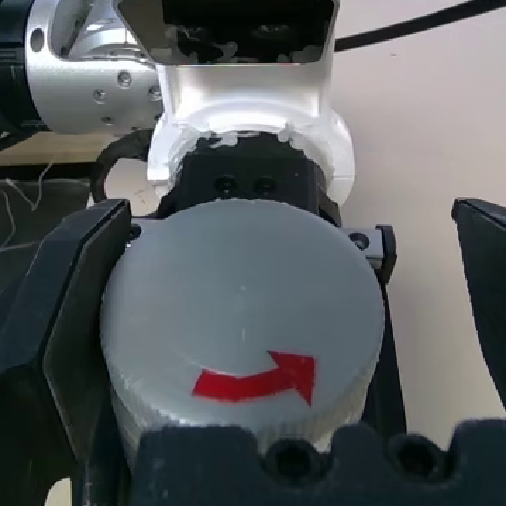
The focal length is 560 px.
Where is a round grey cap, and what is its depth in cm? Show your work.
Pixel: (244, 307)
Edge pixels: (101, 333), (384, 318)
Apparent size = √((384 − 101)² + (333 − 318)²) = 283 px
Physical size ≈ 5.0 cm
Depth = focal length × physical size ÷ apparent size = 560 × 5.0 ÷ 283 = 9.9 cm
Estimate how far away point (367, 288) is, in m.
0.10
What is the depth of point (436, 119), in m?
0.42
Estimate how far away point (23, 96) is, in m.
0.22
